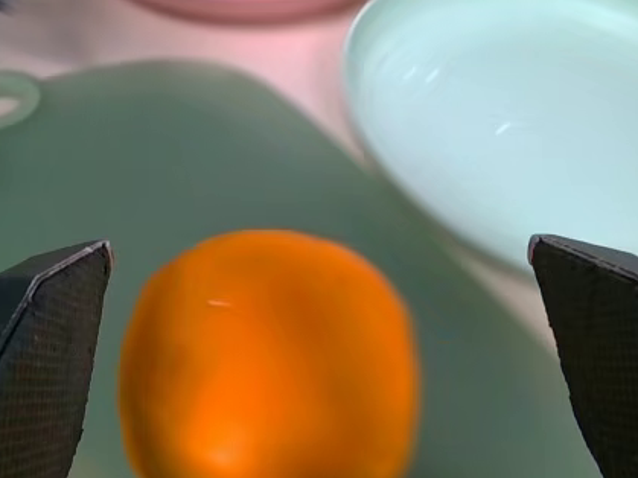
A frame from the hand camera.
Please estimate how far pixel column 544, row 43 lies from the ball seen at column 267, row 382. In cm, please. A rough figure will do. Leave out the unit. 25
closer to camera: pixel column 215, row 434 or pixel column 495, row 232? pixel column 215, row 434
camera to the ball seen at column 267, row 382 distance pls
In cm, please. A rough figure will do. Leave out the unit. 11
